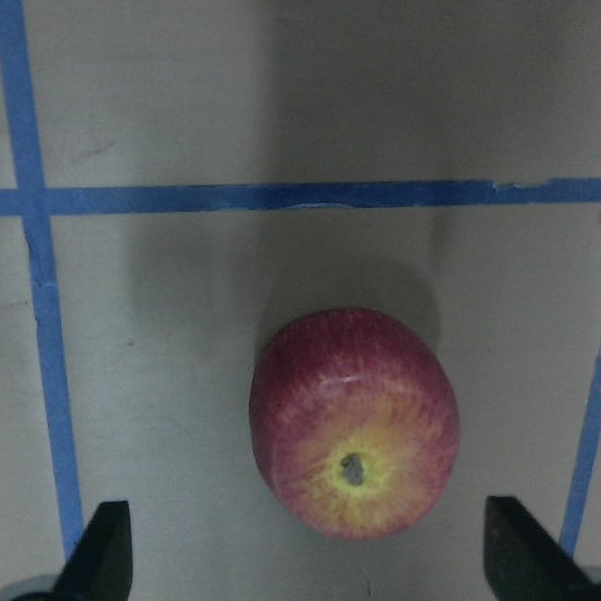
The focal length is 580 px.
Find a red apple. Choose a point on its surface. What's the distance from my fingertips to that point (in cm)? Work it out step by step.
Where the fingertips would meet: pixel (303, 511), depth ≈ 16.0 cm
Red apple: pixel (353, 413), depth ≈ 18.5 cm
Forward = object depth - fingertip depth = 18.5 - 16.0 = 2.5 cm
Right of the fingertips ≈ 1.8 cm
Down from the fingertips ≈ -2.2 cm
Distance = √(forward² + right² + down²) = √(2.5² + 1.8² + (-2.2)²) = 3.8 cm
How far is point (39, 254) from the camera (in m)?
0.217
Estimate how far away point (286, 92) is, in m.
0.208
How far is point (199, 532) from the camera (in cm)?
26.6
